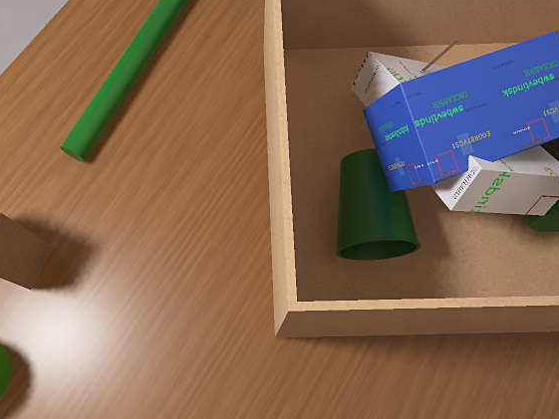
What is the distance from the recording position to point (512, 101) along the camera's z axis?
0.34 metres

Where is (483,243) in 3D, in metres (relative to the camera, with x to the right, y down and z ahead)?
(0.184, 0.031, 0.448)

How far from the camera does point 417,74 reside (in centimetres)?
42.7

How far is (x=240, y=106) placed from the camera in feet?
1.60

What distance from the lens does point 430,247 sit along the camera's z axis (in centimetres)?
44.4

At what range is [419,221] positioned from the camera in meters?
0.45

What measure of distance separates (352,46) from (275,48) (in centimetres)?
22.8

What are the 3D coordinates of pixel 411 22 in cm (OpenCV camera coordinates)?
(12.8, -18.3, 48.4)

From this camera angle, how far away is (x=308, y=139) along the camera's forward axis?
18.70 inches

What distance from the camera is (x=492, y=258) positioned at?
44.3 cm

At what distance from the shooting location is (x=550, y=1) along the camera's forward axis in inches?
18.53

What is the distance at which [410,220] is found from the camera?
1.284 ft

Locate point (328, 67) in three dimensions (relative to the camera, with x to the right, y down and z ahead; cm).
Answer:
(5.0, -14.7, 50.5)

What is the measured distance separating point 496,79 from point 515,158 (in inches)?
2.26
